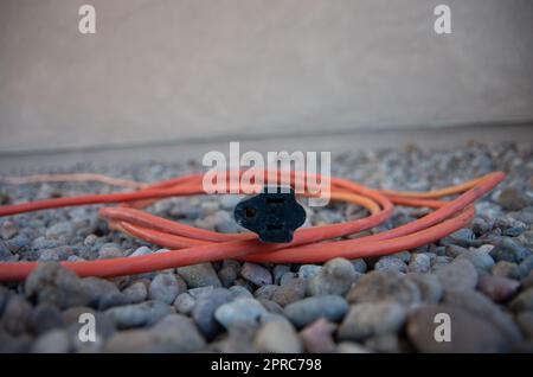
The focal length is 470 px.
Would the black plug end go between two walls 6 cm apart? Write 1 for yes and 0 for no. 1
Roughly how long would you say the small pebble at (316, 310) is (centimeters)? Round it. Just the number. 3
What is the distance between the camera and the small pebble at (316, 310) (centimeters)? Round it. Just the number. 20
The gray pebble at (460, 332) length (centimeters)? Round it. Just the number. 4
